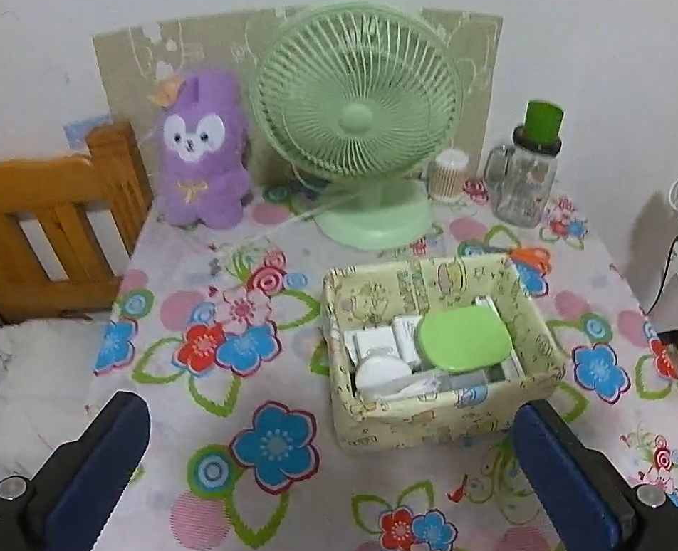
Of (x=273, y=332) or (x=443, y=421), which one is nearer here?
(x=443, y=421)

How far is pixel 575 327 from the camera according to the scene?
48.4 centimetres

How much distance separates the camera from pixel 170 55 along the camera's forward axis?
52.9 centimetres

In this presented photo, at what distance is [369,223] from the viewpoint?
0.59 meters

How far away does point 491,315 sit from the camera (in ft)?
1.40

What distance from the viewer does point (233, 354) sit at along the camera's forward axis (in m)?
0.47

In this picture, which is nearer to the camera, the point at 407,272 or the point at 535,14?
the point at 407,272

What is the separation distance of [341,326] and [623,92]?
2.120 feet

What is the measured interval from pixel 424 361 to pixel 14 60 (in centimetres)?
71.2

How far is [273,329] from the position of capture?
48.9cm

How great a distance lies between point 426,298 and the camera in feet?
1.49

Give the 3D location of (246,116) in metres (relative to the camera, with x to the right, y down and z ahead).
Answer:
(-0.129, -0.222, 0.574)

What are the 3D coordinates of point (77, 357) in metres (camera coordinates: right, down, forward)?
(-0.357, 0.113, 0.518)

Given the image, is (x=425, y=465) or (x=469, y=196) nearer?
(x=425, y=465)

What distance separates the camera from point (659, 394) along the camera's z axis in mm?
409

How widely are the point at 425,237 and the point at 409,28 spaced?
0.31 meters

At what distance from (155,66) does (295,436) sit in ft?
1.71

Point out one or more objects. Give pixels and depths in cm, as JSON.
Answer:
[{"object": "cotton swab jar", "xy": [448, 176], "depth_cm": 62.7}, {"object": "green oval-lidded case", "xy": [463, 339], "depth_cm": 40.6}, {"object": "green lid", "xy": [543, 122], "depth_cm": 50.8}, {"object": "pale yellow patterned box", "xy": [533, 325], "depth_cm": 37.8}, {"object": "purple plush toy", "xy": [202, 151], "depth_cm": 54.8}, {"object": "green desk fan", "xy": [359, 122], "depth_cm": 40.8}]
